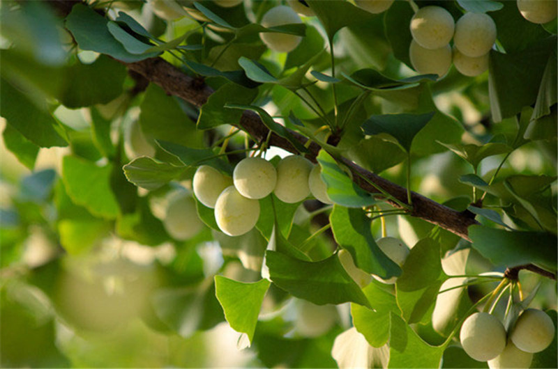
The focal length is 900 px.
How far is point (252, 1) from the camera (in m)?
0.65
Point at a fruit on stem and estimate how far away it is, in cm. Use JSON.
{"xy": [483, 336], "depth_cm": 47.2}
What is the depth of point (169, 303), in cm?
67.3
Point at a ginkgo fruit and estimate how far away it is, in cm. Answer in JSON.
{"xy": [236, 212], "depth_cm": 47.9}
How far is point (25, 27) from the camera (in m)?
0.27
